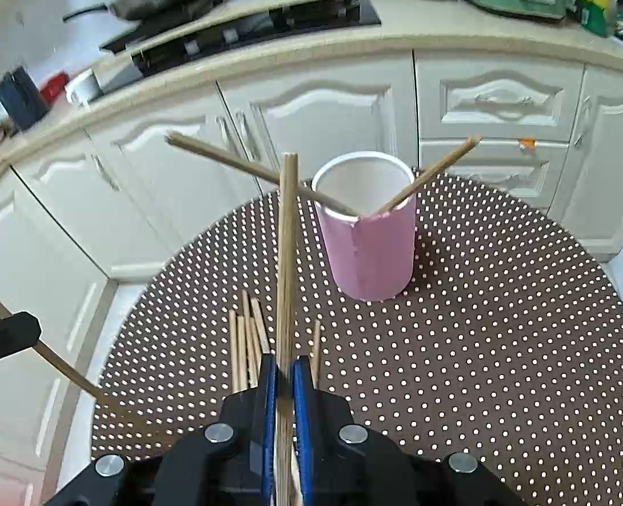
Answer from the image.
Q: Can you tell if the point at (432, 86) is more than 80 cm away from the camera? (yes/no)
A: No
Q: Determine whether the point at (256, 391) is located at a distance greater than 20 cm from the camera. (yes/no)
A: No
Q: Which has more distance from the camera: the point at (411, 156) or the point at (120, 379)?
A: point at (411, 156)
Q: Which is closer to where the photo was taken from, the point at (238, 419) or the point at (188, 0)?
A: point at (238, 419)
